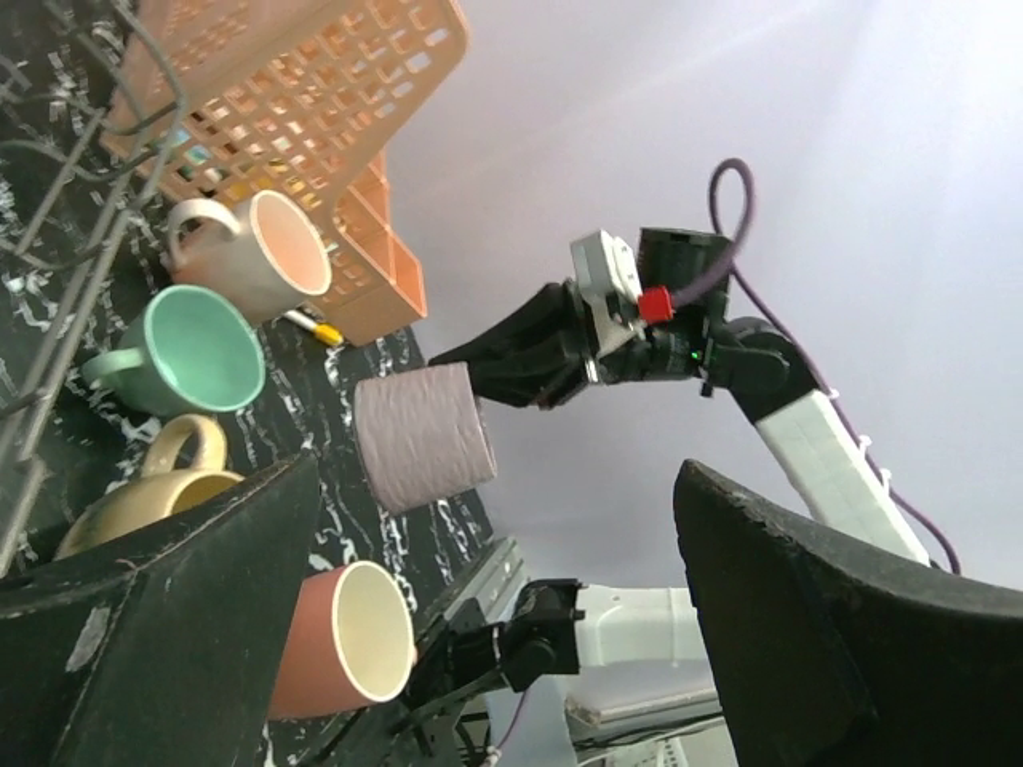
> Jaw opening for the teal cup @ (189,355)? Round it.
9 cm
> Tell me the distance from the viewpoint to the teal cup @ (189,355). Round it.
43 cm
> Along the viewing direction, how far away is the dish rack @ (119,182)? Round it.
38 cm
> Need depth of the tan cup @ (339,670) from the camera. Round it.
34 cm
